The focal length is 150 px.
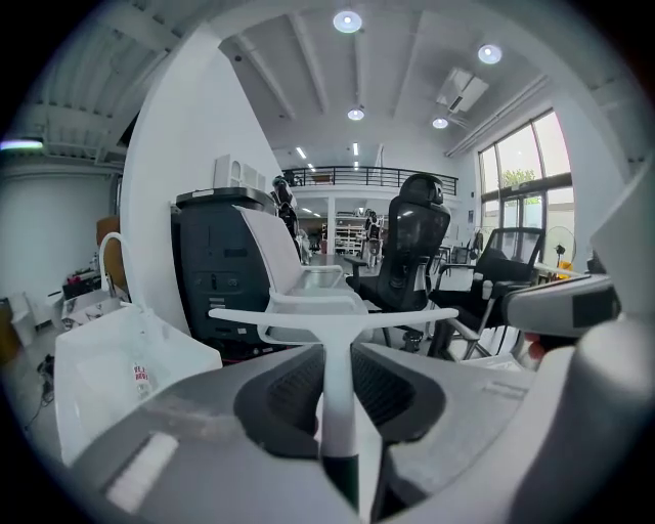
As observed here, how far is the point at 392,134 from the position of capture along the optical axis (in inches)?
165.10

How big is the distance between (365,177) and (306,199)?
7.496ft

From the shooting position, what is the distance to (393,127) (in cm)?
401.4

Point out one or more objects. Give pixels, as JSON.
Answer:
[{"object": "squeegee", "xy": [335, 394]}]

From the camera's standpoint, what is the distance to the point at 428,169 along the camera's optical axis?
441.6 cm

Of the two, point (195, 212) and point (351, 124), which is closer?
point (195, 212)

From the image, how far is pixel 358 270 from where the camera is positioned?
997mm

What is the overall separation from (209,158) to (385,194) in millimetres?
4923

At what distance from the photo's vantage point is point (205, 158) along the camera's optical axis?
4.580 ft

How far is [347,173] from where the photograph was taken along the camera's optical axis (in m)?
5.062

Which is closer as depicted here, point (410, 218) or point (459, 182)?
point (410, 218)

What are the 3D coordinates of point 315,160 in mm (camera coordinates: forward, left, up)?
(5363, 546, 4093)

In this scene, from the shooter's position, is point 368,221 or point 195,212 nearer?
point 195,212

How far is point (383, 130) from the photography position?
4.115 m

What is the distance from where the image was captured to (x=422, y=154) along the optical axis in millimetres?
4310

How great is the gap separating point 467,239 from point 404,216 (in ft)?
16.889

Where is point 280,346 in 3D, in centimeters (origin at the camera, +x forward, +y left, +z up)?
(85.3, 29.7, -50.1)

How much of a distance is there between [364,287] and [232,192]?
910mm
